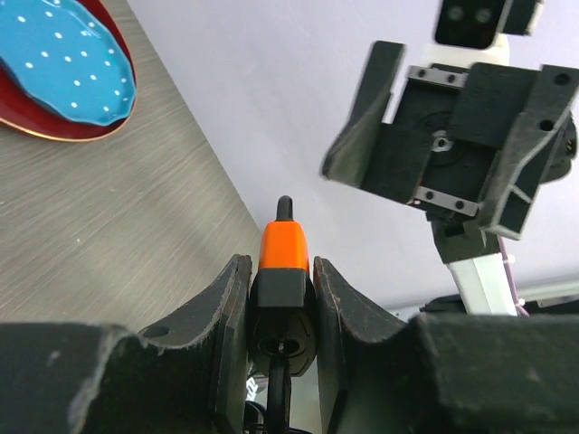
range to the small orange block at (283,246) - 13.3 cm
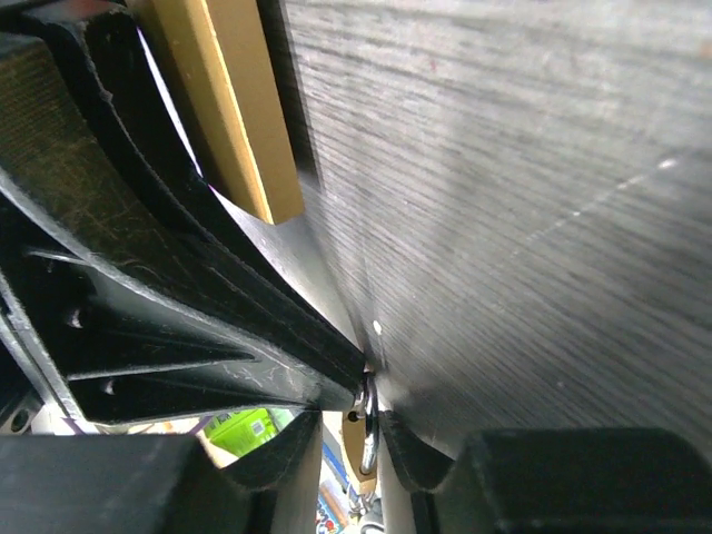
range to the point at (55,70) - 6.8 cm
